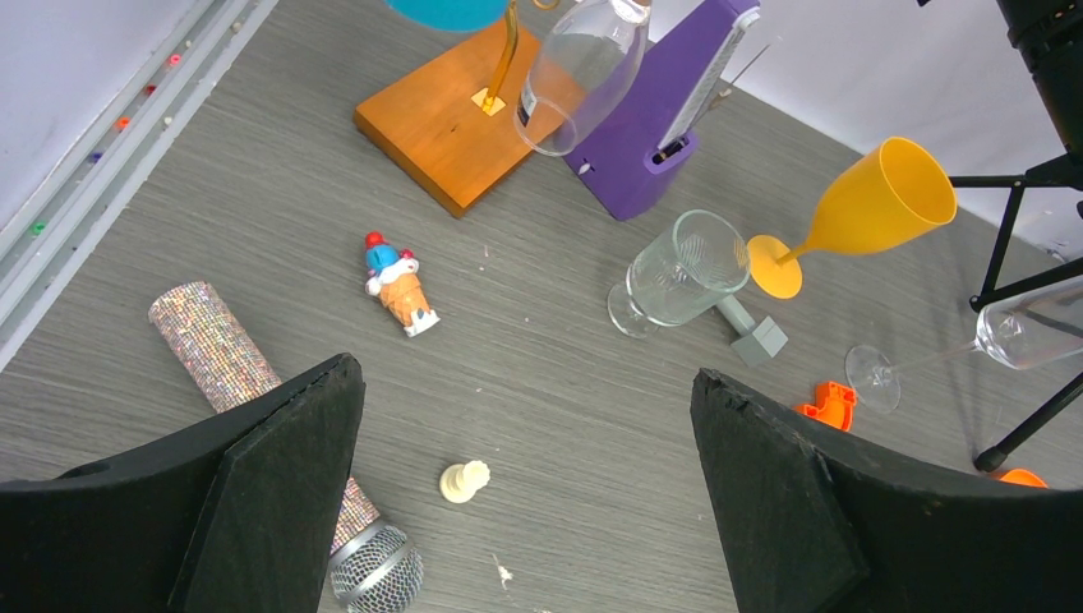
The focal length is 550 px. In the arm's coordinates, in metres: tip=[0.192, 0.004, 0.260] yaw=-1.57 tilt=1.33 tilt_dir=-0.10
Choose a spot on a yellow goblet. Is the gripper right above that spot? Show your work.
Yellow goblet: pixel (889, 198)
Going straight down, the gripper lands at: (397, 489)
Gap right in the picture ≈ 0.333 m
Gap up in the picture ≈ 0.212 m
Picture right, in the arm's axes = (cos(yaw), sin(yaw)) = (cos(-1.57), sin(-1.57)) = (0.001, -1.000)
Picture up, in the arm's axes = (-sin(yaw), cos(yaw)) = (1.000, 0.001)
Move = gap right × picture right + gap up × picture up = 0.333 × (0.001, -1.000) + 0.212 × (1.000, 0.001) = (0.212, -0.333) m
Target = tip + move = (0.192, 0.004) + (0.212, -0.333) = (0.404, -0.329) m
Distance to move = √(0.212² + (-0.333)²) = 0.395 m
Lined up (within 0.02 m)? 0.395 ≥ 0.02, so no
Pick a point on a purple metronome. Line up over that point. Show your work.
Purple metronome: pixel (626, 160)
Going straight down, the gripper lands at: (397, 489)
Gap right in the picture ≈ 0.162 m
Gap up in the picture ≈ 0.280 m
Picture right, in the arm's axes = (cos(yaw), sin(yaw)) = (cos(-1.57), sin(-1.57)) = (0.001, -1.000)
Picture up, in the arm's axes = (-sin(yaw), cos(yaw)) = (1.000, 0.001)
Move = gap right × picture right + gap up × picture up = 0.162 × (0.001, -1.000) + 0.280 × (1.000, 0.001) = (0.280, -0.162) m
Target = tip + move = (0.192, 0.004) + (0.280, -0.162) = (0.472, -0.158) m
Distance to move = √(0.280² + (-0.162)²) = 0.323 m
Already lined up (within 0.02 m)? 0.323 ≥ 0.02, so no
